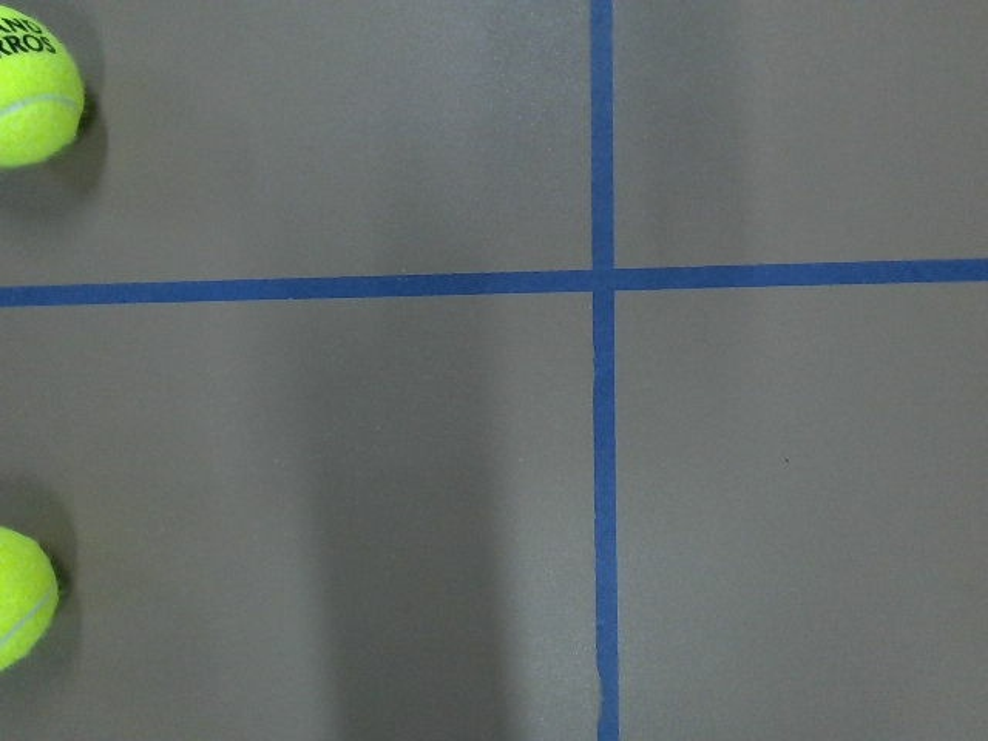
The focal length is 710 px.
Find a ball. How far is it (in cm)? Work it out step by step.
Position in the image: (28, 585)
Opposite edges: (29, 539), (29, 652)
Span in the image = 652 − 539 = 113 px
Real span ≈ 5.0 cm
Depth = focal length × real span / span in the image = 710 × 5.0 / 113 = 31.4 cm
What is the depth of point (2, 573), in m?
0.307
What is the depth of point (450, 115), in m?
0.333
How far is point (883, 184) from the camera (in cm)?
31.6
